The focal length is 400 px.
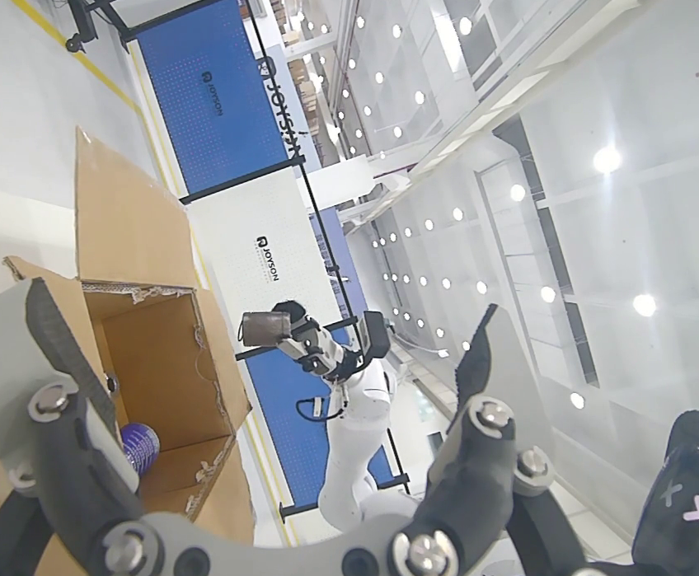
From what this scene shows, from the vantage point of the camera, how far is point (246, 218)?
3.158m

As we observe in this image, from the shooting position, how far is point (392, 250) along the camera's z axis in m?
7.216

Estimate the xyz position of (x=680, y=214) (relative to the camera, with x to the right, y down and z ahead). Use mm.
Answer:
(3089, -687, 4048)

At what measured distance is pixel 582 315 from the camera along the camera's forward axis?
5.171 metres

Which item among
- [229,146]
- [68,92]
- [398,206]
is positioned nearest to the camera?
[68,92]

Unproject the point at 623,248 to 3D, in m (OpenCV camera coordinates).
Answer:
(2.896, -0.420, 4.589)

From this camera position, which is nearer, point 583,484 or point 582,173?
point 582,173

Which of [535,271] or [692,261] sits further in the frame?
[535,271]

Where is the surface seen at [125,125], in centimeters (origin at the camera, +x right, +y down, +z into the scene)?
(-156.7, -115.6, 255.7)

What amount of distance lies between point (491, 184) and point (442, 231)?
1315 mm

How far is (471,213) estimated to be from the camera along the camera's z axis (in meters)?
6.370

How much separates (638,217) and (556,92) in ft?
5.399

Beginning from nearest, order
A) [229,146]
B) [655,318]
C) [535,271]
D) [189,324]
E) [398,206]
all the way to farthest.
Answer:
[189,324], [229,146], [655,318], [535,271], [398,206]

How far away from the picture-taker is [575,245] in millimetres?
5064

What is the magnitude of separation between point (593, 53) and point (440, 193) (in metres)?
2.823

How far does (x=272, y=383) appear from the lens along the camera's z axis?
3.330 meters

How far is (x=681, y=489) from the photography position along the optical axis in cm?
50.2

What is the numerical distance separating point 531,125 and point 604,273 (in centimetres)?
195.8

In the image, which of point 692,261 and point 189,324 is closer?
point 189,324

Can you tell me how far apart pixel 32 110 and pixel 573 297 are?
5.661 meters

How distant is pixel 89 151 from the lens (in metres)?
0.276

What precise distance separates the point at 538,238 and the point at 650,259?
53.00 inches

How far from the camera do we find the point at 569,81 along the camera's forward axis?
4629 mm
